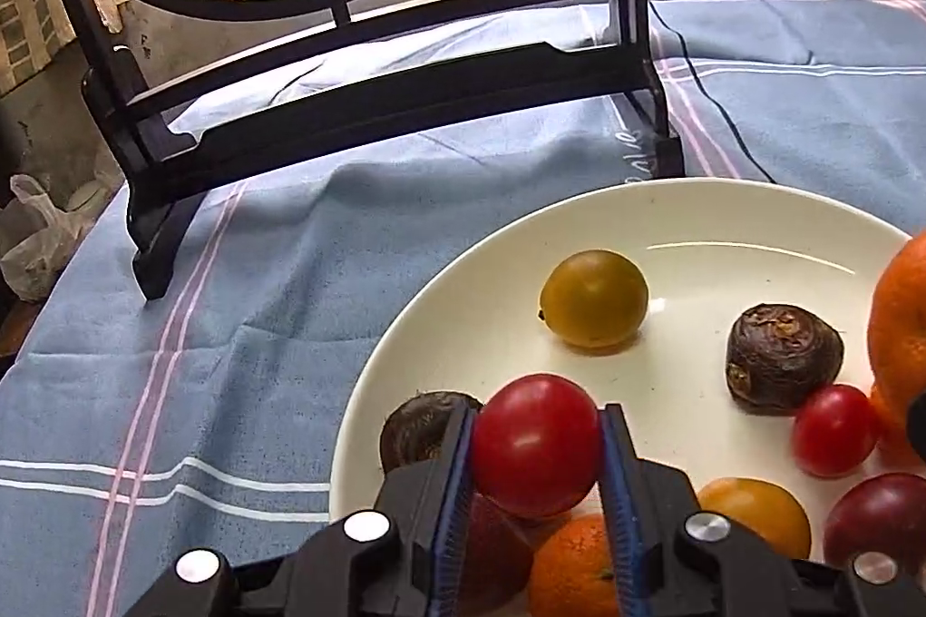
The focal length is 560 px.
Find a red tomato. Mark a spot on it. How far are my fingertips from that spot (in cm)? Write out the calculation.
Where the fingertips would meet: at (533, 429), depth ~ 13.1 cm
Red tomato: at (540, 435), depth ~ 10.4 cm
Ahead = object depth - fingertip depth = 10.4 - 13.1 = -2.7 cm
Right of the fingertips ~ 0.1 cm
Down from the fingertips ~ -0.6 cm
Total distance = sqrt(ahead**2 + right**2 + down**2) = sqrt((-2.7)**2 + 0.1**2 + (-0.6)**2) = 2.8 cm
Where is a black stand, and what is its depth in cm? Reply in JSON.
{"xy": [171, 169], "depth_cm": 32.8}
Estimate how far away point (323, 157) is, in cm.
37.3
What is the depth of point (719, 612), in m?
0.060
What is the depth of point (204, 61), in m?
0.926
